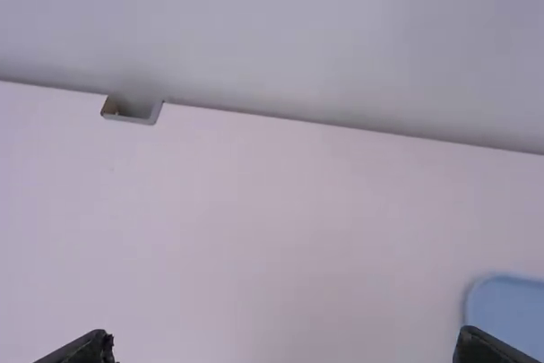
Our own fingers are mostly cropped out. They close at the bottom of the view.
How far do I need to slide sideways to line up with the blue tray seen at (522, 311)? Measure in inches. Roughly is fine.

Right by 8 inches

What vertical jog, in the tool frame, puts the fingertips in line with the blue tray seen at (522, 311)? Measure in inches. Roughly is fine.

Down by 5 inches

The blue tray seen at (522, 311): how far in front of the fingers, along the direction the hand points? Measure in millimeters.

166 millimeters

